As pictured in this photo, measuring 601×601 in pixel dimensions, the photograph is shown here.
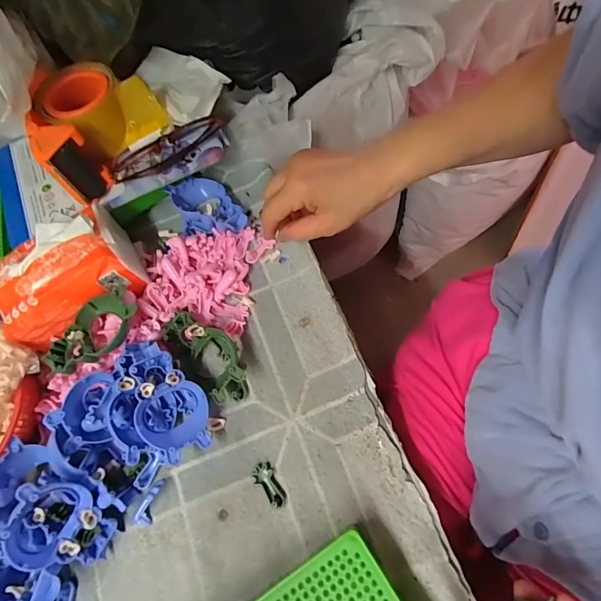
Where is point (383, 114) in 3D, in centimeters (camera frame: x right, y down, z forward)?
(12.2, -27.3, 56.8)

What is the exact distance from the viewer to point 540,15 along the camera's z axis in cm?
61.8

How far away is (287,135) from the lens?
46.5 cm

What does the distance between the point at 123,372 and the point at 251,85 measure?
1.304 ft

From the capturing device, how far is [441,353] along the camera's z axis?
1.292 ft

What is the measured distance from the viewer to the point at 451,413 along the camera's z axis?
0.377 meters

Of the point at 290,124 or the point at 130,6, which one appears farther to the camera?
the point at 290,124

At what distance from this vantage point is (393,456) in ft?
1.092

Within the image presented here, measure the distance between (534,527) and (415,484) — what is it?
0.303 ft

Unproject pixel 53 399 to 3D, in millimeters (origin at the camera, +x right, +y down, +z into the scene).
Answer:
(-246, 98, 387)

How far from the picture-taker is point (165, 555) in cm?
33.1

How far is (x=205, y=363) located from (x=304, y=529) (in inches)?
6.96

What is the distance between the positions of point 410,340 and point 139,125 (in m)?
0.381

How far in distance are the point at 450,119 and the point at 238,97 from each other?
0.297 metres

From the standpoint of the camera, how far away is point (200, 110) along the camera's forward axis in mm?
431

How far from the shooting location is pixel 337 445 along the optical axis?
1.131ft

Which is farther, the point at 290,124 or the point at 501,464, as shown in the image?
the point at 290,124

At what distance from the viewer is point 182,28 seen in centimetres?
43.0

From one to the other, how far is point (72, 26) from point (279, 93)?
8.90 inches

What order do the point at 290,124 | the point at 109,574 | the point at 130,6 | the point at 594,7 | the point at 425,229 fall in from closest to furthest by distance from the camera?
the point at 594,7, the point at 109,574, the point at 130,6, the point at 290,124, the point at 425,229

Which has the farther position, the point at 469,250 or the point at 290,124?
the point at 469,250

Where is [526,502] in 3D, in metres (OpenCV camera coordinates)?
(0.175, 0.157, 0.300)

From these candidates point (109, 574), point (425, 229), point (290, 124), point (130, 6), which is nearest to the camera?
point (109, 574)
